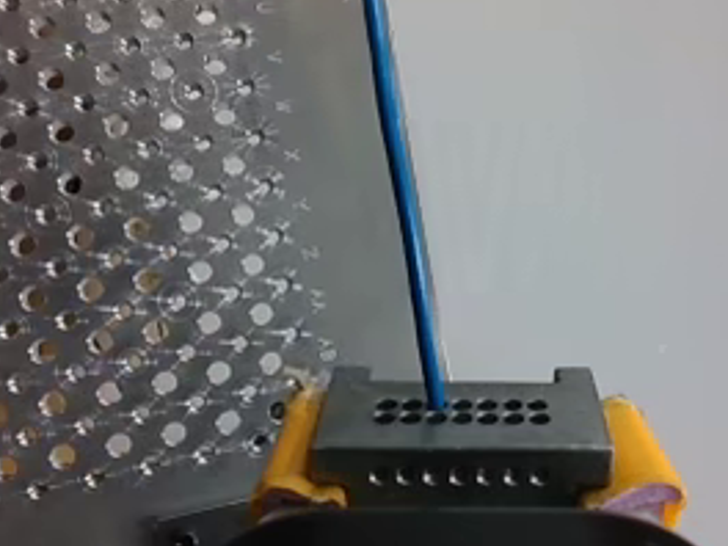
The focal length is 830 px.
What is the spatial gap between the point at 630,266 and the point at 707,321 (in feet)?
0.153

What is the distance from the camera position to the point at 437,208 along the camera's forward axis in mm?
354

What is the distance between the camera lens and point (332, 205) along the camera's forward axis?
34.2 centimetres

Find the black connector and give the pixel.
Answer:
(461, 431)

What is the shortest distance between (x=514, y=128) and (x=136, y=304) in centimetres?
17.3

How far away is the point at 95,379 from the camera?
32.4cm

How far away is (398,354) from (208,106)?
12.4cm

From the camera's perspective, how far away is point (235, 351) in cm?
33.2

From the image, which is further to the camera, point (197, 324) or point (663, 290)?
point (663, 290)

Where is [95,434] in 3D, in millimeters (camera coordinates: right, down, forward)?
(-100, 60, 322)

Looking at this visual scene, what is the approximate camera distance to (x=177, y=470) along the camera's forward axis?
1.068 ft

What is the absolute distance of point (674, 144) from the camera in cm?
37.3

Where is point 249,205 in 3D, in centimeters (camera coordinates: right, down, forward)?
(-4.5, -2.7, 33.6)

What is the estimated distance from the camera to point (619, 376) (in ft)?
1.193

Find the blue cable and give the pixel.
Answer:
[398, 177]

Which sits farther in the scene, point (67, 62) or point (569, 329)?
point (569, 329)

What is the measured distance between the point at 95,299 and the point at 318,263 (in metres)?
0.084

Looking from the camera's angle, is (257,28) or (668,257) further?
(668,257)

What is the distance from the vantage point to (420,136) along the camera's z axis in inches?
13.97
